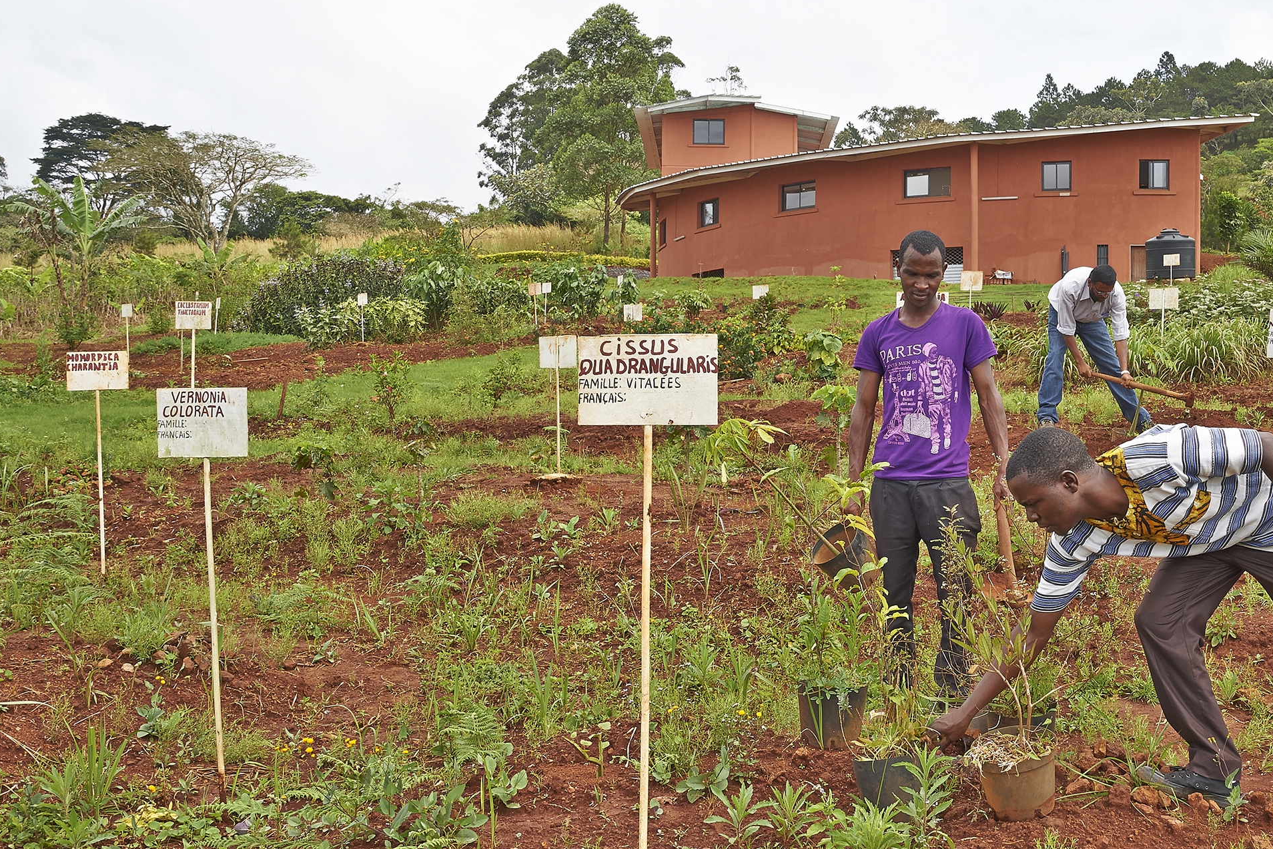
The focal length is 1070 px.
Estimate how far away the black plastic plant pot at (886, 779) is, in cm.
327.7
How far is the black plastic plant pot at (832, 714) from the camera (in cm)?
382.8
